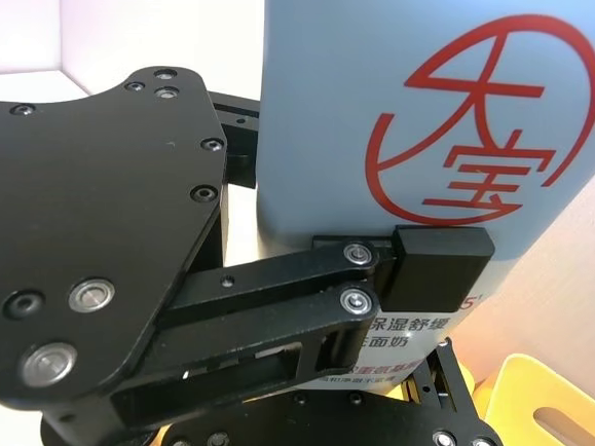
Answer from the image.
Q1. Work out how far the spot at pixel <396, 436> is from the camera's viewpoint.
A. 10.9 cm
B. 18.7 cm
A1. A.

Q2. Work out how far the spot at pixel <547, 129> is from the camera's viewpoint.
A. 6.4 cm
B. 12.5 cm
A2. A.

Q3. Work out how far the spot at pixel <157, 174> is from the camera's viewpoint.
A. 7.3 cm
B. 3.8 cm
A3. A.

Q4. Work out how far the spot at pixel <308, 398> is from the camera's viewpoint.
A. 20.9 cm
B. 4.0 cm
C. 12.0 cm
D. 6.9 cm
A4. C.

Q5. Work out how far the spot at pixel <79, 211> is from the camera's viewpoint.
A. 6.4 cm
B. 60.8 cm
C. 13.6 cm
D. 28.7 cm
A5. A.

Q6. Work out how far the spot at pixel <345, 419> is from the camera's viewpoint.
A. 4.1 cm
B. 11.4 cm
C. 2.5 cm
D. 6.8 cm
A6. B.

